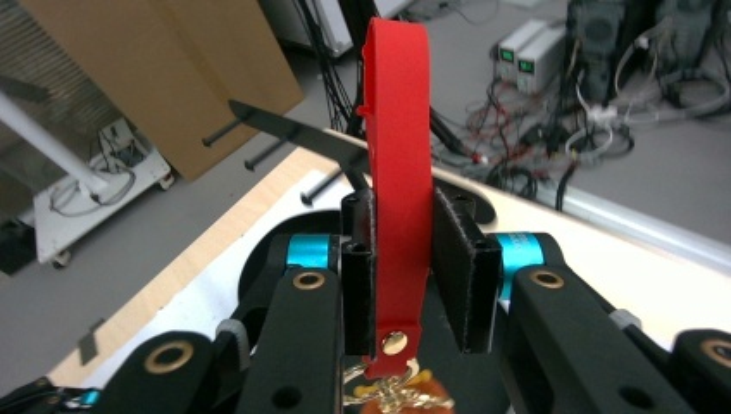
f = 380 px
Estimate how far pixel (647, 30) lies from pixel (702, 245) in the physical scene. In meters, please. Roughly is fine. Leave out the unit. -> 0.71
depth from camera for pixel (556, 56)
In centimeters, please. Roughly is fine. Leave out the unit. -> 135
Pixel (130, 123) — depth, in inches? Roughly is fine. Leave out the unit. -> 75
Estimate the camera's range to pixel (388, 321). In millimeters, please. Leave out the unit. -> 99
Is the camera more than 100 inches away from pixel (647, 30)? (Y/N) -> N.
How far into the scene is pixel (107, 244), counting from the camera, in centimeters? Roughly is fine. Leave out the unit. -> 165
